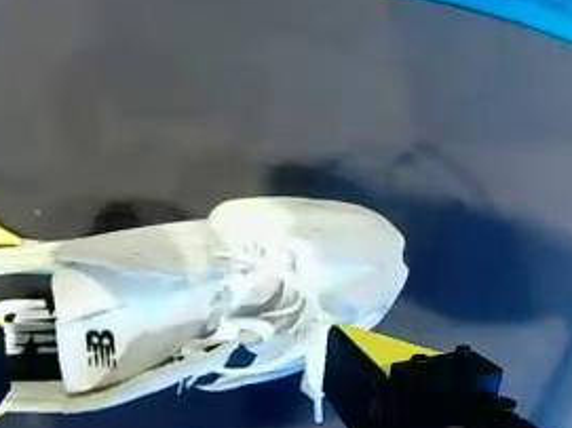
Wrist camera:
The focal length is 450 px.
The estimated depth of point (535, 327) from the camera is 0.406m.
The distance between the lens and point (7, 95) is 0.228m.
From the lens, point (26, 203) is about 0.230m away.
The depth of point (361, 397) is 0.100m.
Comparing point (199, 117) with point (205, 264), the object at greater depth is point (199, 117).
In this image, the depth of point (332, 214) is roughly 0.249m.
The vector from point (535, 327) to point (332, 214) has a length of 0.313m.
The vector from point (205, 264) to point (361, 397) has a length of 0.101m.
